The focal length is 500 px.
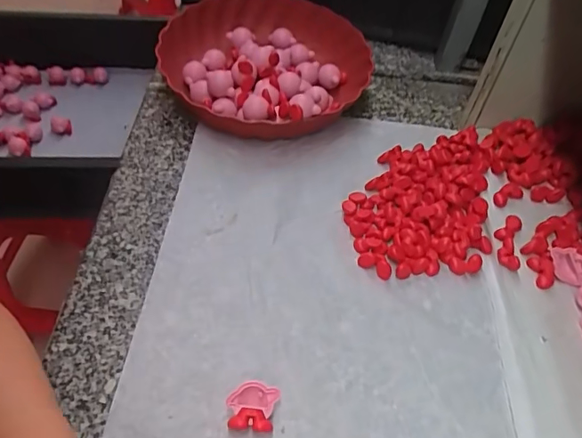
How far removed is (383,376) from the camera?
15.43 inches

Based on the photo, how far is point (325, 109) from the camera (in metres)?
0.533

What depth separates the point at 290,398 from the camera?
371 millimetres

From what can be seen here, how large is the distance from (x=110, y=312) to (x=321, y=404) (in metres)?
0.185

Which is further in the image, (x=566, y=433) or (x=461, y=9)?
(x=461, y=9)

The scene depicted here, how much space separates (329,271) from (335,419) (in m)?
0.129

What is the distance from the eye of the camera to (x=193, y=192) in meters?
0.491

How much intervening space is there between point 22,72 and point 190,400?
845 millimetres

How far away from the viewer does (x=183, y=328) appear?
1.300 ft

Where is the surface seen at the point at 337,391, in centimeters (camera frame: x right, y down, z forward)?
(3.6, 13.3, 38.0)

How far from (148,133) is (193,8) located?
0.662 feet

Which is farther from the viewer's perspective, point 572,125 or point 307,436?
point 572,125

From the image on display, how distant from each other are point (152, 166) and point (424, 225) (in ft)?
0.919

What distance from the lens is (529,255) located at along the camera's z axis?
0.463 m

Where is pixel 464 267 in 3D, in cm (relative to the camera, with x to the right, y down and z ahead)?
(15.9, 4.5, 46.2)

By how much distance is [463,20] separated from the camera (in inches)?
24.62

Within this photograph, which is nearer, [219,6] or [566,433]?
[566,433]

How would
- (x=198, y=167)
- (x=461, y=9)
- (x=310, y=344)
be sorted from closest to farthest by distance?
(x=310, y=344) < (x=198, y=167) < (x=461, y=9)

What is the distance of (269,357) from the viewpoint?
390mm

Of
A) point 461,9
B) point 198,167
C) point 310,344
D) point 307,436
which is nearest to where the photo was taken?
point 307,436

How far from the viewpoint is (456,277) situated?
1.512 feet

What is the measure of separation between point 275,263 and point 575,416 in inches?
10.14

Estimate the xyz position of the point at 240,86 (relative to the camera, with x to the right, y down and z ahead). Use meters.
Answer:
(-0.057, -0.150, 0.565)
